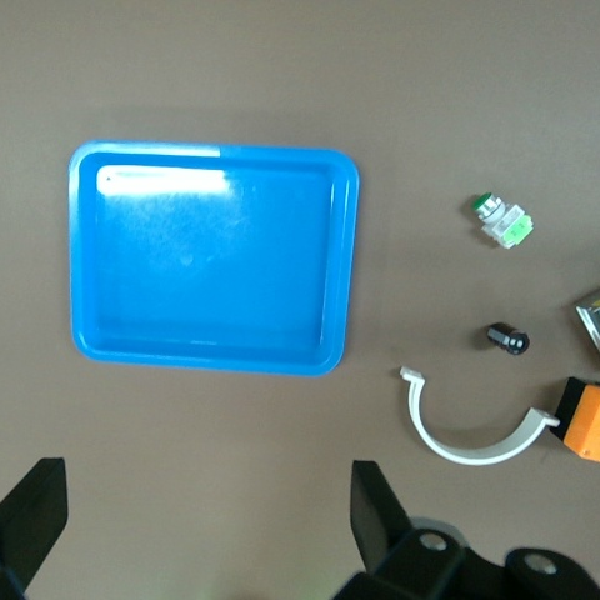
the blue tray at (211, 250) distance (gripper tips): 447 mm
